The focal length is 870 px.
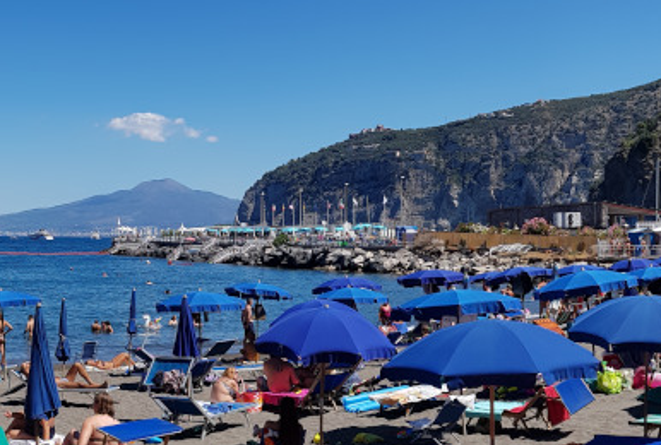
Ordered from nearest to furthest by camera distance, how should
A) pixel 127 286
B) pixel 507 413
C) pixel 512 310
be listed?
1. pixel 507 413
2. pixel 512 310
3. pixel 127 286

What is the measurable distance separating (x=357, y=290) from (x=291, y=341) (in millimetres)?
10074

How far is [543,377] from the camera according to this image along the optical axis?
6850 mm

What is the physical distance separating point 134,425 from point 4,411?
271 inches

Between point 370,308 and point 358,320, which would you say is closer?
point 358,320

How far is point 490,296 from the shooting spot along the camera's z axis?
52.3ft

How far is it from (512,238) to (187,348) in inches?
2142

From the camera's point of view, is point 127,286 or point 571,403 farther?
point 127,286

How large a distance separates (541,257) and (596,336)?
4960 centimetres

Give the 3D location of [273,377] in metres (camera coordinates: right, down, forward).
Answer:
(-0.81, 2.27, 12.87)

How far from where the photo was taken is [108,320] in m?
34.6

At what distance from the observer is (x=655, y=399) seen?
40.8ft

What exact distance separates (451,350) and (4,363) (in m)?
15.7

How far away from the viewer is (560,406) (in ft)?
36.6

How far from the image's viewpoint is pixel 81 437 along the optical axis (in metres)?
8.77

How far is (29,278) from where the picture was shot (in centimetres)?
6748

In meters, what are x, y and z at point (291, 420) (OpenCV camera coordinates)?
(-0.40, 2.15, 9.54)

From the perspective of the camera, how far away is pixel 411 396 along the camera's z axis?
517 inches

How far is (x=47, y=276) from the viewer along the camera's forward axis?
229 ft

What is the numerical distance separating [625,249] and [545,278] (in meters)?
23.0

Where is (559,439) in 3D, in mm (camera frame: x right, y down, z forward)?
(2906, 2746, 10870)

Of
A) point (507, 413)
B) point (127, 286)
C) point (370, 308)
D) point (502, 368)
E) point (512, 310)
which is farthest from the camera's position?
point (127, 286)
